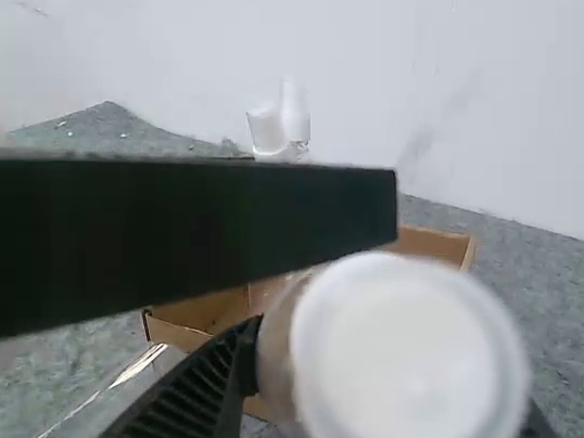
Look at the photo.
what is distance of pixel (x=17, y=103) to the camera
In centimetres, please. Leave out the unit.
86.0
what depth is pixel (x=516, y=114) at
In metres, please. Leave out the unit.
0.413
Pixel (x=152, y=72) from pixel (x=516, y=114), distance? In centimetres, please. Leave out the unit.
44.9
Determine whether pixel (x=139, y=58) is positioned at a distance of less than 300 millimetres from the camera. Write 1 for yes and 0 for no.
0
